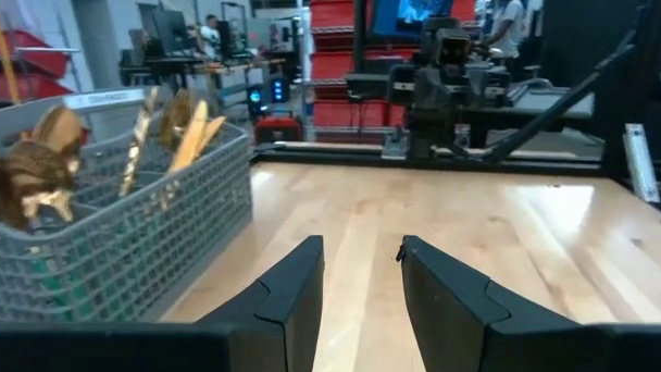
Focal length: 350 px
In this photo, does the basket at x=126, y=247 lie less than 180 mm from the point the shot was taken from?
no
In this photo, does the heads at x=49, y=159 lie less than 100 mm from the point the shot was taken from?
no
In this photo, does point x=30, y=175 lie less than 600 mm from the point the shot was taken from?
yes
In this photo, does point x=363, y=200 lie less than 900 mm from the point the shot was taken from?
yes
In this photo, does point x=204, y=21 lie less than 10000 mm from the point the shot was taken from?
yes
